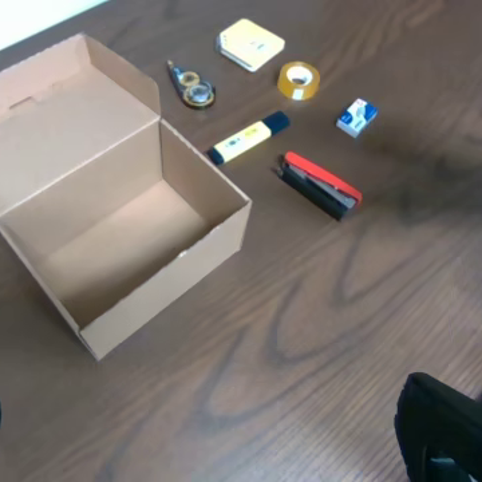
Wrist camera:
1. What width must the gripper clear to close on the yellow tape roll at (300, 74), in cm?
5.4 cm.
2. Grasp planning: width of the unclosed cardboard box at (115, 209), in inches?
7.5 in.
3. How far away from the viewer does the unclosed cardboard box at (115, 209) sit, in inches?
19.8 in.
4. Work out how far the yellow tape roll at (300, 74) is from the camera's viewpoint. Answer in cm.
60.4 cm.
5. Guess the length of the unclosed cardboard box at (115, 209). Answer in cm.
29.6 cm.
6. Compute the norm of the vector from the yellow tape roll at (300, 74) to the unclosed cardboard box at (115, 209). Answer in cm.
32.5 cm.
